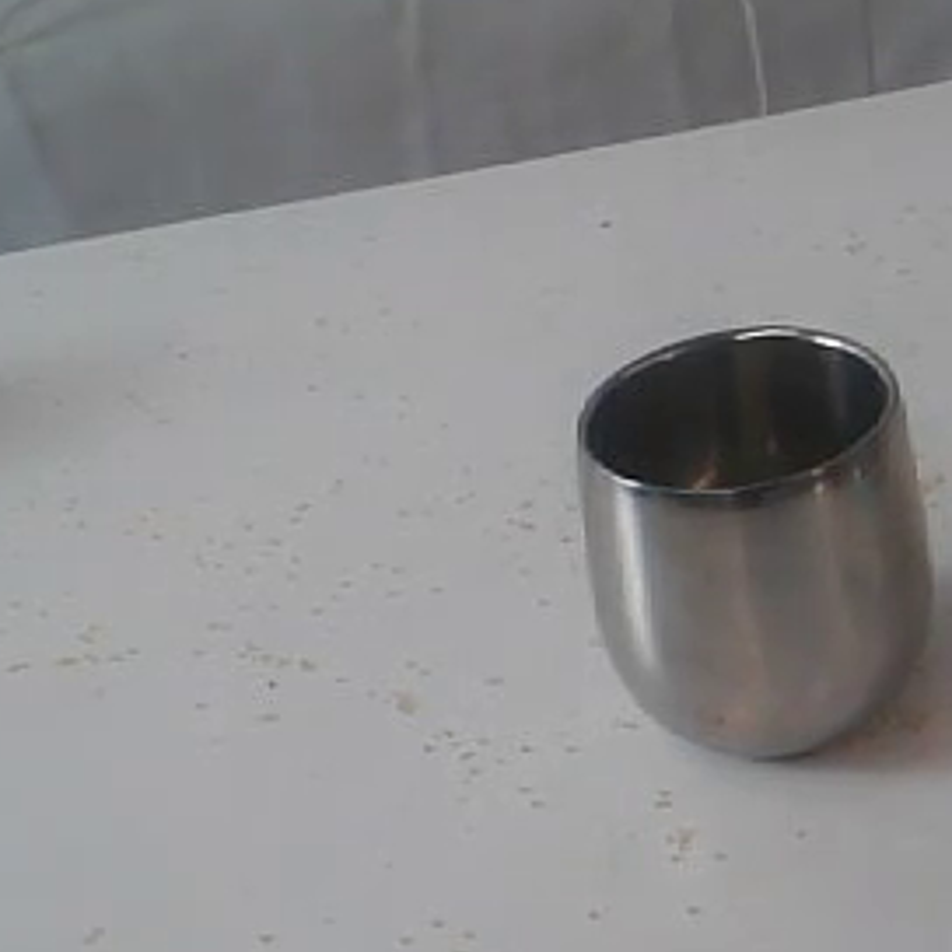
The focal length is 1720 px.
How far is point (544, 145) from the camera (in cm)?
76.0
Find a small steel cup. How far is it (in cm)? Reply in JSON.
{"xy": [743, 540], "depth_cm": 33.0}
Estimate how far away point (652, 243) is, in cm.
59.9
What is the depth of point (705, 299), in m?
0.559
